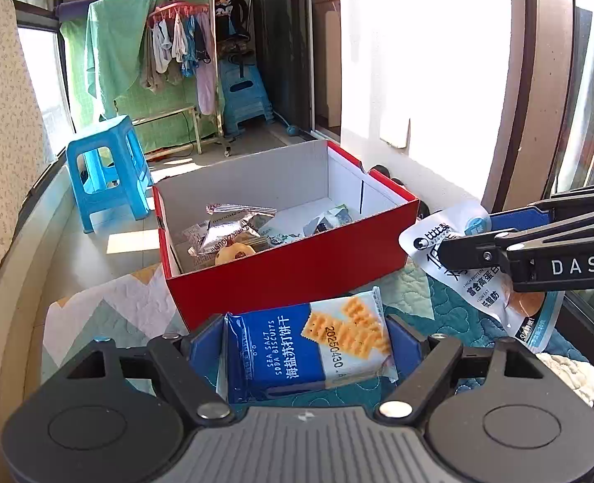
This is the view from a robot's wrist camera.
<question>Is it the case that the spot at x=439, y=167 is closer to the camera than the quilted teal mat at x=441, y=313?
[A] Yes [B] No</question>
<answer>B</answer>
<question>is the camera less than 200 millimetres away from the red box at x=291, y=275
[A] No [B] Yes</question>
<answer>A</answer>
<question>how far past the blue soda biscuit packet at x=308, y=350 is the spot at x=115, y=281, depth-wise
[A] 276 millimetres [B] 608 millimetres</question>
<answer>A</answer>
<question>Given 290 millimetres, is the spot at x=251, y=210 nearer the camera than that?
[A] No [B] Yes</question>
<answer>A</answer>
<question>Depth-wise, which is further back, the spot at x=330, y=344 or the spot at x=71, y=196?
[A] the spot at x=330, y=344 [B] the spot at x=71, y=196</question>
<answer>B</answer>
<question>Check: the spot at x=259, y=174 nearer than 750 millimetres to camera?
[A] Yes [B] No</question>
<answer>A</answer>
<question>What depth would a depth sensor at the camera report for the spot at x=262, y=96?
[A] 948 millimetres [B] 209 millimetres [C] 445 millimetres [D] 2019 millimetres</question>
<answer>D</answer>
